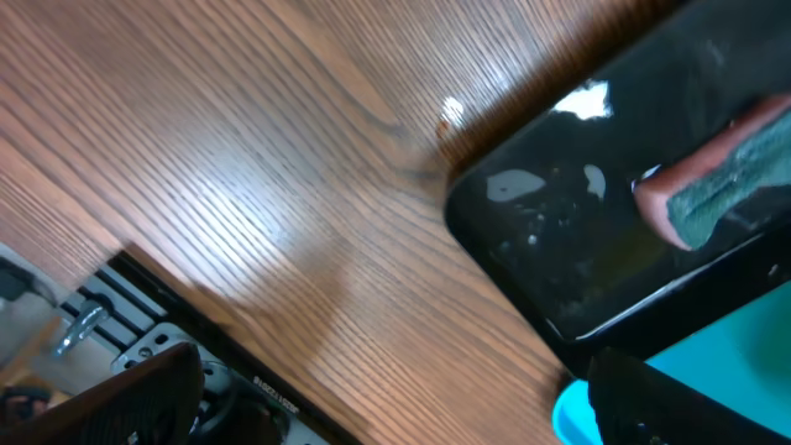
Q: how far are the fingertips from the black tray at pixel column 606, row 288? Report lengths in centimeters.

25.0 centimeters

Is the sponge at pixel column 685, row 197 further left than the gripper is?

no

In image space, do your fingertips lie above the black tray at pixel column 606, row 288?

no

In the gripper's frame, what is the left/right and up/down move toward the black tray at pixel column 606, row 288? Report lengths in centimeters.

15.3 centimeters right, 9.9 centimeters down

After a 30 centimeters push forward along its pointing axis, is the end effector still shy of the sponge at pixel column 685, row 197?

no

